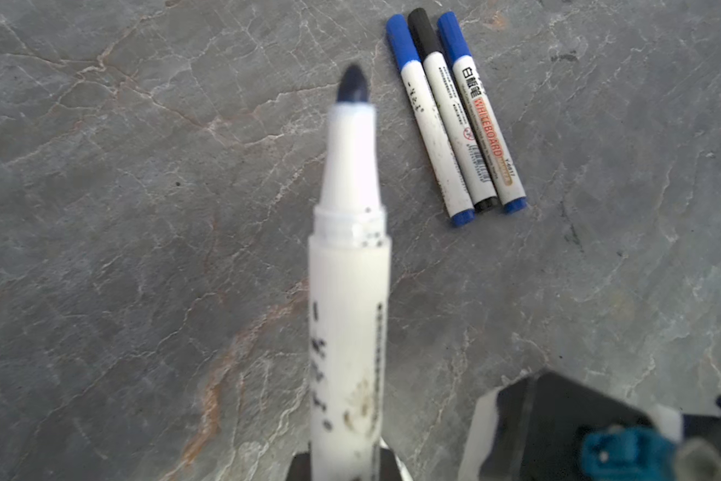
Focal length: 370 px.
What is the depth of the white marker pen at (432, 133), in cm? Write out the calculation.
True size ~ 13.7 cm
Edge pixels: (391, 17), (465, 223)
Size in the image = sqrt((465 - 391)**2 + (223 - 17)**2) = 219 px
Depth = focal length * true size / size in the image = 370 * 13.7 / 219 = 23.1 cm
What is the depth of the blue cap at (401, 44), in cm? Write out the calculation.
True size ~ 3.3 cm
Edge pixels: (392, 16), (408, 62)
Size in the image = sqrt((408 - 392)**2 + (62 - 16)**2) = 49 px
Depth = focal length * true size / size in the image = 370 * 3.3 / 49 = 24.9 cm
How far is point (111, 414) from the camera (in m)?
0.17
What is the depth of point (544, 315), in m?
0.23
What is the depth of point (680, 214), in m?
0.28
